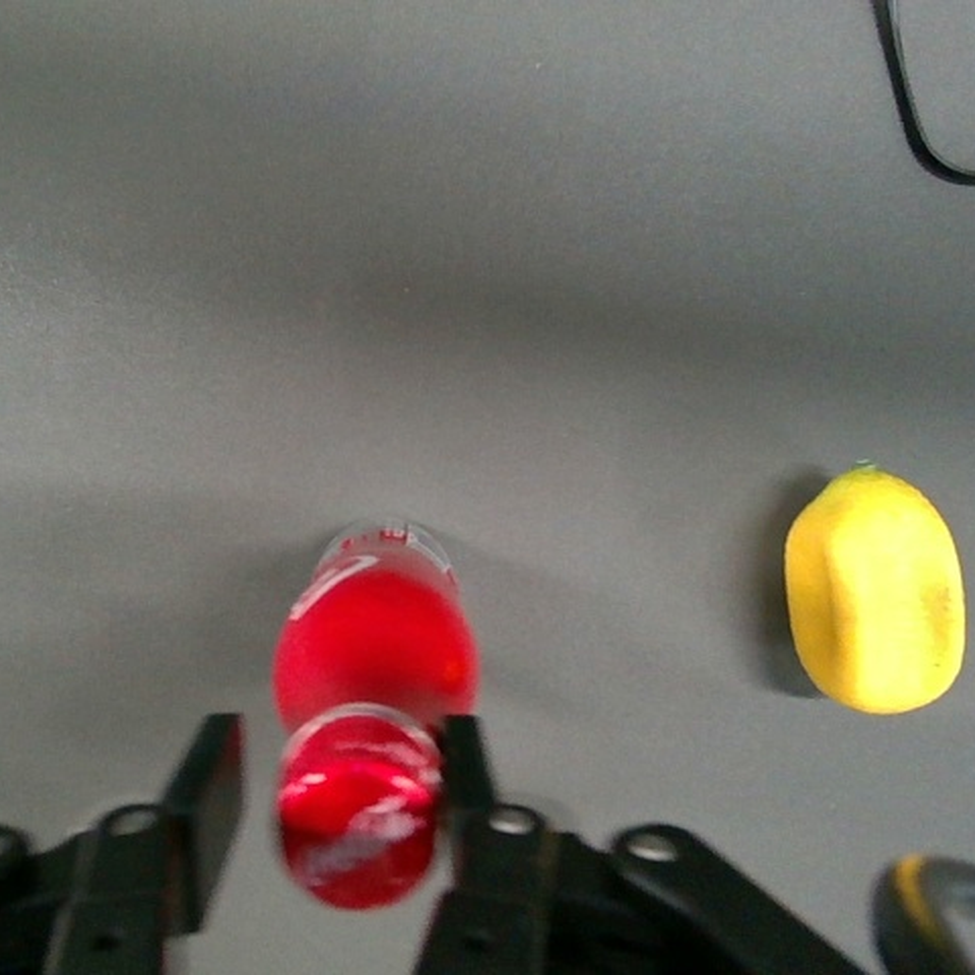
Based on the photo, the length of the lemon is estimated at 3.3 inches.
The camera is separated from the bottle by 6.3 inches.
